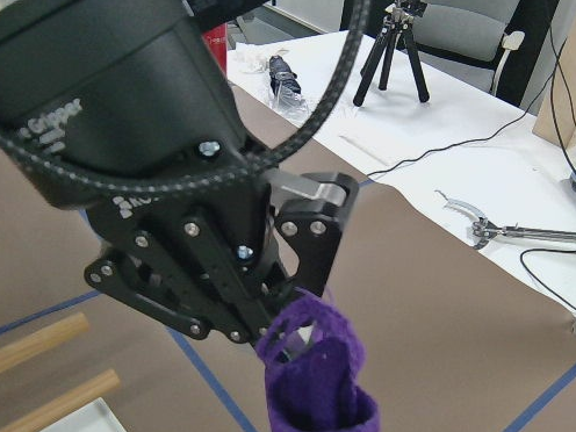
Prompt: I'm trying to figure out if point <310, 152> or point <65, 186> is closer to the camera. Which?
Response: point <65, 186>

Prompt: I'm trying to figure out if point <388, 124> or point <445, 201> is closer to the camera. Which?
Response: point <445, 201>

Prompt: I'm trying to figure out if point <490, 207> or point <551, 359> is closer to the camera. Which?
Response: point <551, 359>

Prompt: Tell me the distance between the camera and point <224, 160>. Use centimeters. Round it. Write numbers in words.
Response: nineteen centimetres

Prompt: distance between point <445, 201> and point <65, 186> in centimeters? Round it. Write numbers in words.
Response: eighty-nine centimetres

